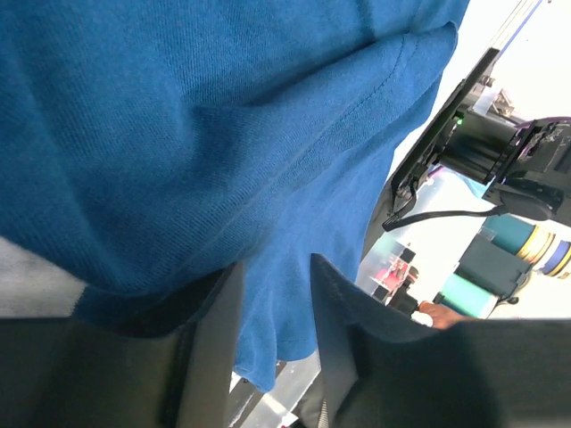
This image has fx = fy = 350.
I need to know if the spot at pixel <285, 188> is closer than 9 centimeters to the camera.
No
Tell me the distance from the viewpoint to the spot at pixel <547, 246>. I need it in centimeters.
I'd say 216.3 centimeters.
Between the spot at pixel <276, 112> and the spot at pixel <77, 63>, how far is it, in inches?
I'd say 1.8 inches.
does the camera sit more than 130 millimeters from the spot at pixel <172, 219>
No
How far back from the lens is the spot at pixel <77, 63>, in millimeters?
Around 57 millimeters.
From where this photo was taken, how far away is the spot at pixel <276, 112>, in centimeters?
Looks like 8.7 centimeters.
